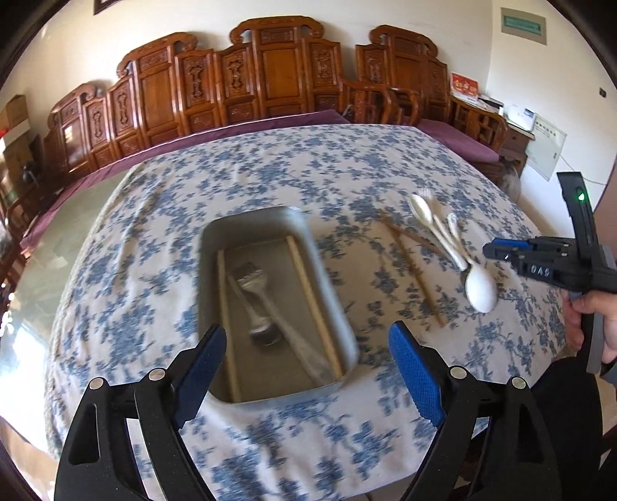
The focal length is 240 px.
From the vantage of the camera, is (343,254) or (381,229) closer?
(343,254)

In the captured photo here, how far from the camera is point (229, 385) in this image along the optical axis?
191 millimetres

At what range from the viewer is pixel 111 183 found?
1.661 feet

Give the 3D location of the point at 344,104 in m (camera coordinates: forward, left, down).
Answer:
(1.085, -0.201, -0.869)

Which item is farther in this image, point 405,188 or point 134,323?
point 405,188

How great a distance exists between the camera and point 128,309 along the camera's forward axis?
0.789 feet

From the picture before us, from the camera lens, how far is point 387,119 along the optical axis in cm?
75.3

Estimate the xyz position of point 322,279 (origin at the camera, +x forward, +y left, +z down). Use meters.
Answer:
(0.227, -0.014, 0.016)

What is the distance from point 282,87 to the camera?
1.027m

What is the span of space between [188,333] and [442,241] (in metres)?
0.351

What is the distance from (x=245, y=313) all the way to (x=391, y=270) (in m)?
0.179

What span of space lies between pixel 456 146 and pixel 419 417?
44.58 inches

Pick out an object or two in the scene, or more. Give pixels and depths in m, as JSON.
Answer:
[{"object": "metal spoon", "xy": [266, 333], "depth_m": 0.226}, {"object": "grey tray", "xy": [254, 214], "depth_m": 0.277}, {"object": "metal fork", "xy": [251, 281], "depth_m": 0.249}]

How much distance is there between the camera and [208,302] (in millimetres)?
222

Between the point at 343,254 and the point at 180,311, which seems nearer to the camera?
the point at 180,311

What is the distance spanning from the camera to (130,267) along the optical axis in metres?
0.289

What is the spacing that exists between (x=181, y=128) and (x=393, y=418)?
145.8cm

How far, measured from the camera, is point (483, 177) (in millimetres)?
476
